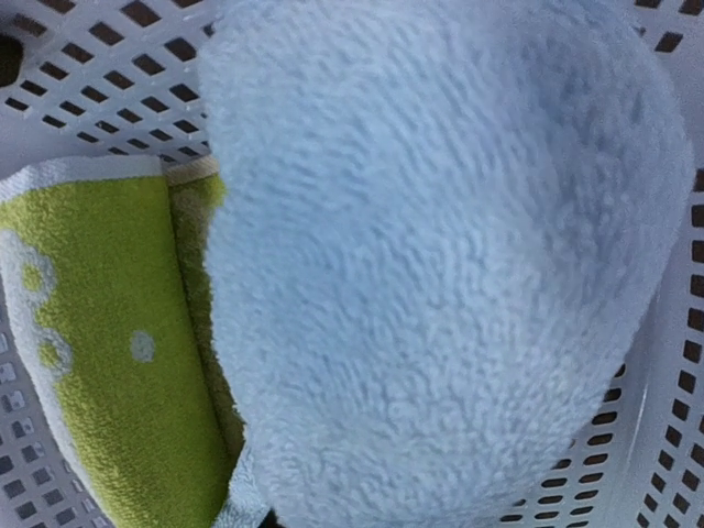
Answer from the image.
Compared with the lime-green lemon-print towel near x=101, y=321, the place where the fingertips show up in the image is lower.
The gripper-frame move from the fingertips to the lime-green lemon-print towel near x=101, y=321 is 70mm left, 39mm up and 7mm forward.
